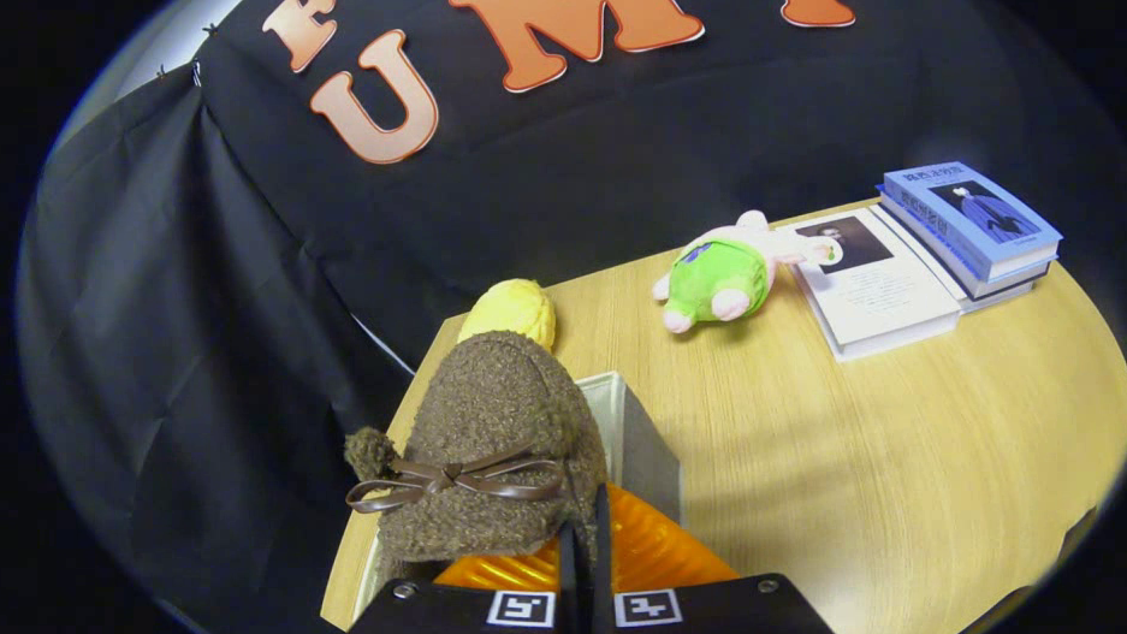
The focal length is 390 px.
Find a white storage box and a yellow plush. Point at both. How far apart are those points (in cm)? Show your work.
White storage box: at (636, 436), depth ~ 25.7 cm
Yellow plush: at (515, 309), depth ~ 55.6 cm
Offset across the image ~ 17.5 cm
Depth offset = 55.6 - 25.7 = 29.9 cm
Distance = sqrt(offset across the image**2 + depth offset**2) = sqrt(17.5**2 + 29.9**2) = 34.6 cm
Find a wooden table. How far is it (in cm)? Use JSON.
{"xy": [889, 475], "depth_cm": 25.0}
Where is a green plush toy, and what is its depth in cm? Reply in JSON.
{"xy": [733, 276], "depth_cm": 40.1}
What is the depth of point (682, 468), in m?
0.365
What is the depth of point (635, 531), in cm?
10.7
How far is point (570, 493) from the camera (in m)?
0.120
